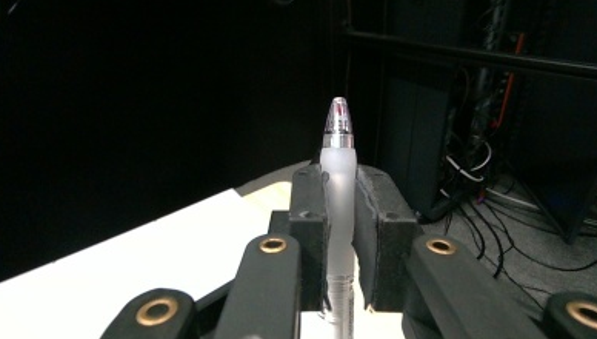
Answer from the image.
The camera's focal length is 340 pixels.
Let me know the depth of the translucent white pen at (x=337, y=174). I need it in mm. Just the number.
89
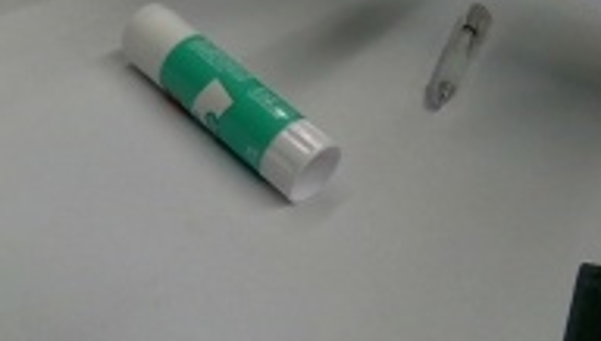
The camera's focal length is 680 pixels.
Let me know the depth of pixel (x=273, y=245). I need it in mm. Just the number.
222
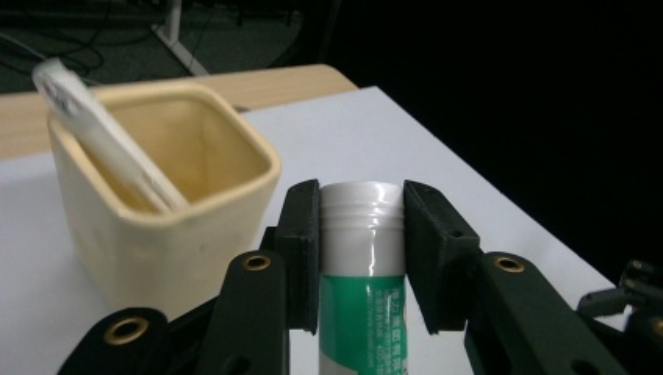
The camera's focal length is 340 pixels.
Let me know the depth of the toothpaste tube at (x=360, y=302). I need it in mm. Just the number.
74
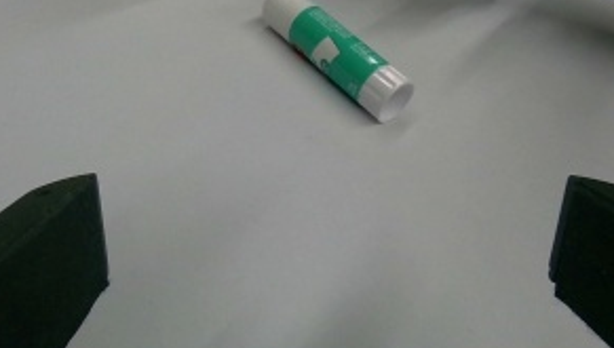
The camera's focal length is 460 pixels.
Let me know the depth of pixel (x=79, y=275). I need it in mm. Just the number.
74
